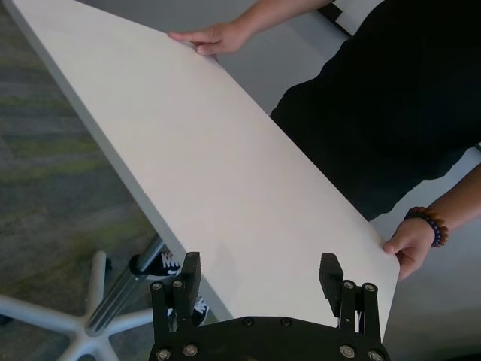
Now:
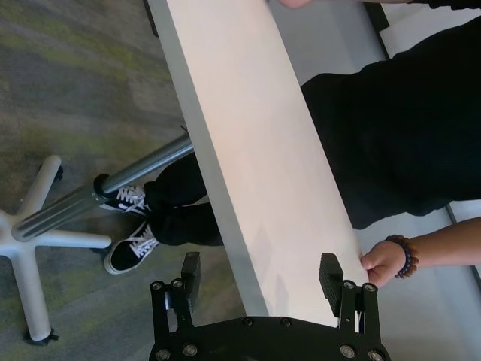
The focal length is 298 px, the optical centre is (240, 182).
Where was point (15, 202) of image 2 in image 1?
[81, 304]
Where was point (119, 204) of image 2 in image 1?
[168, 272]
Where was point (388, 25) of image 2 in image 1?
[341, 11]
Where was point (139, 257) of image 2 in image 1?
[202, 313]
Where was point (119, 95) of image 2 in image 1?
hidden
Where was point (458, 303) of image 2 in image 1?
out of view
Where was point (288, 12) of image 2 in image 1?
[249, 41]
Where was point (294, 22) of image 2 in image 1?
[258, 47]
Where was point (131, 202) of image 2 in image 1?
[177, 265]
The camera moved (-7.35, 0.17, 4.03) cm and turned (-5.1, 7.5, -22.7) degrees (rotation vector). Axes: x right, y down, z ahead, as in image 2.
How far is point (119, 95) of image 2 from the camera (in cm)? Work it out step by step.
Match in image 1: hidden, so can't triangulate
Estimated depth ~ 125.3 cm
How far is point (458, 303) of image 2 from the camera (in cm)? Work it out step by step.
Match in image 1: out of view, so can't triangulate
Estimated depth ~ 113.9 cm
